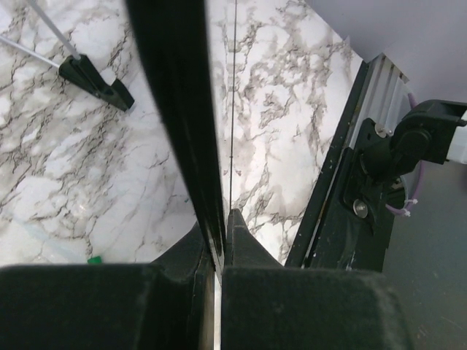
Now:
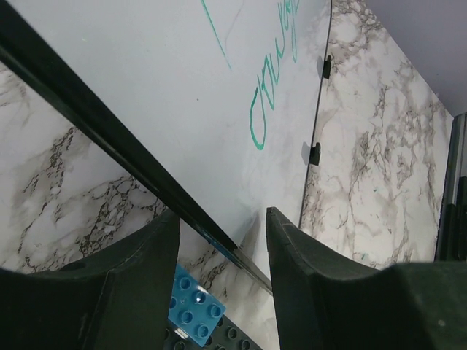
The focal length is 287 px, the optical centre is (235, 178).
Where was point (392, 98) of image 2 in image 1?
[268, 36]
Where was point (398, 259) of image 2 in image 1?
[248, 203]
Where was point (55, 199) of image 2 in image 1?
out of view
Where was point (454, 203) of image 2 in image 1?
[351, 146]
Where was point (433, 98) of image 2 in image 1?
[333, 38]
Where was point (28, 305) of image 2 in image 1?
on the gripper
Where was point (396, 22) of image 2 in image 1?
out of view
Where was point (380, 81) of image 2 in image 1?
[251, 17]
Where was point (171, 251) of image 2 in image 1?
on the gripper
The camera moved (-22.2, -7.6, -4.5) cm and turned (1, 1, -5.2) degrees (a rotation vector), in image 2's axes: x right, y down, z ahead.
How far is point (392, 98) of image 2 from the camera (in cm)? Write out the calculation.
Same point in image 1: (268, 36)
Lens distortion: small
With the camera's turn undone = (268, 36) rotated by (-1, -1, 5.2) degrees = (275, 46)
Disparity in x = 275 - 392 = -117 px
Pixels from centre = 275 - 235 = 40 px
Depth = (focal length · move right - pixels from centre · move ahead) / disparity = (287 · (-22.2) - 40 · (-4.5)) / (-117) = (-6371.4 - (-180)) / (-117) = -6191.4 / (-117) = 52.9 cm
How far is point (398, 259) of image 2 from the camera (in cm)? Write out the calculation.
Same point in image 1: (248, 203)
Lens distortion: small
With the camera's turn undone = (248, 203) rotated by (-1, -1, 5.2) degrees = (240, 209)
Disparity in x = 240 - 398 = -158 px
Pixels from centre = 240 - 235 = 5 px
Depth = (focal length · move right - pixels from centre · move ahead) / disparity = (287 · (-22.2) - 5 · (-4.5)) / (-158) = (-6371.4 - (-22.5)) / (-158) = -6348.9 / (-158) = 40.2 cm
